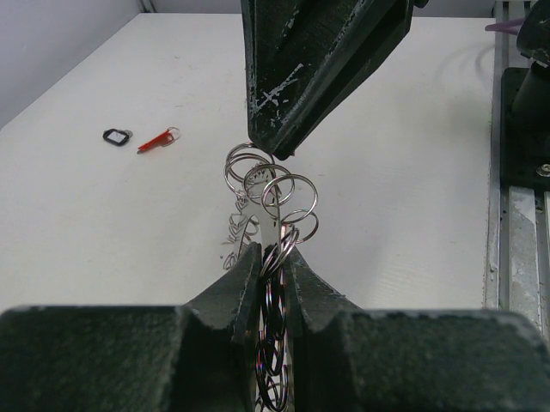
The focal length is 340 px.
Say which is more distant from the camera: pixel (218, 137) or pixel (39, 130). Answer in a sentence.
My answer is pixel (39, 130).
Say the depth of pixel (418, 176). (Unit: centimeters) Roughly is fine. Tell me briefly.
Close to 36 cm.
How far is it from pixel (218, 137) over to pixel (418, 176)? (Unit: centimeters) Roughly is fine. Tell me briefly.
About 25 cm.
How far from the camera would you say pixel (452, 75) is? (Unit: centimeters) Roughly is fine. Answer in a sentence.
It's roughly 45 cm from the lens.
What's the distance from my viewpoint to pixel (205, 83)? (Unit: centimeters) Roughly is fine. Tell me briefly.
Looks like 53 cm.
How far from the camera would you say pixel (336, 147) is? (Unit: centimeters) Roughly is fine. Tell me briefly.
Estimated at 40 cm.
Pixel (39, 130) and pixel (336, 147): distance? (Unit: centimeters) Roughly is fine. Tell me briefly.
Approximately 46 cm.
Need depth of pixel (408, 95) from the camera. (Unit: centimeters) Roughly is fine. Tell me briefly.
44 cm from the camera.
